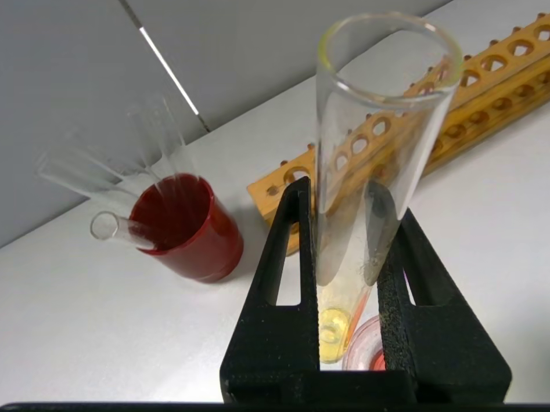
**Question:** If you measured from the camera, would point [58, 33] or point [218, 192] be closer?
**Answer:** Point [58, 33].

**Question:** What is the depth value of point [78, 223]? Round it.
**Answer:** 19 inches.

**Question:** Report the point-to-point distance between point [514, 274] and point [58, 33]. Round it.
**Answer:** 18 inches.

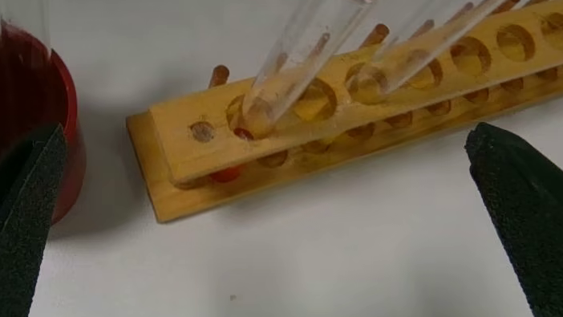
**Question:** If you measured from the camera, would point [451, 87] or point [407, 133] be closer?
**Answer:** Point [451, 87].

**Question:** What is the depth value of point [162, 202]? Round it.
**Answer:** 11 inches.

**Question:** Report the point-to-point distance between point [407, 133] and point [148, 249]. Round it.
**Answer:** 7 inches.

